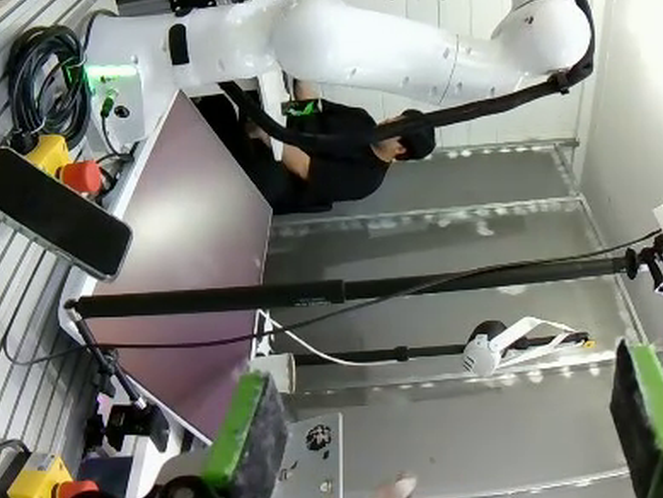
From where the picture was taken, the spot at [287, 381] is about 1.28 m away.
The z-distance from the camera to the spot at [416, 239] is 3.65 m.
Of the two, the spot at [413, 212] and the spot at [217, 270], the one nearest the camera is the spot at [217, 270].
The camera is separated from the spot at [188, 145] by 1.09 m.
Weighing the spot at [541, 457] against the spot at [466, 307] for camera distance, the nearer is the spot at [541, 457].
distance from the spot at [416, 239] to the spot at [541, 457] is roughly 1.48 m
